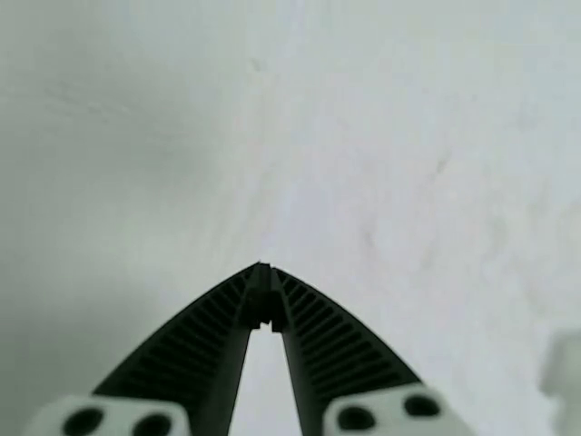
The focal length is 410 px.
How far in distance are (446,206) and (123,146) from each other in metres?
0.153

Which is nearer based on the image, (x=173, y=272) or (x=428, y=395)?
(x=428, y=395)

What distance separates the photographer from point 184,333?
98mm

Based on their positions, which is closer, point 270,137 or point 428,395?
point 428,395

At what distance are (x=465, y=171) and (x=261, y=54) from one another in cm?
10.7

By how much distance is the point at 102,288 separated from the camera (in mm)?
198

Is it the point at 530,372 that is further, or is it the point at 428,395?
the point at 530,372

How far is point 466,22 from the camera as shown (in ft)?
0.605

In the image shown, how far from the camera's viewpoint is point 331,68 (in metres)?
0.188

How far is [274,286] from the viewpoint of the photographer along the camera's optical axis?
119 millimetres

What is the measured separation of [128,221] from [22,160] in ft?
0.192

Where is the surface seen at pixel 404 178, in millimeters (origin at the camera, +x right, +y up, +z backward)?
(53, 18, -189)

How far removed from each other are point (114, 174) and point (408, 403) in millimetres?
167

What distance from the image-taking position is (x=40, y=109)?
195 mm

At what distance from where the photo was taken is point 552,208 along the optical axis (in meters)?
0.187

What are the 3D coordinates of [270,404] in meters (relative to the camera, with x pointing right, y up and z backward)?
(-0.010, -0.090, -0.198)

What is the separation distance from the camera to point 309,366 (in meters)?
0.089

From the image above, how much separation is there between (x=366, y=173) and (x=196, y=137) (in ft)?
0.266

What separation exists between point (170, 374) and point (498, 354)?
0.165 metres

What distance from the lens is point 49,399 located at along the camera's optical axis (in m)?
0.202

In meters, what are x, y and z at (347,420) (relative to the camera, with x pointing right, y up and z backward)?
(0.010, -0.037, -0.075)
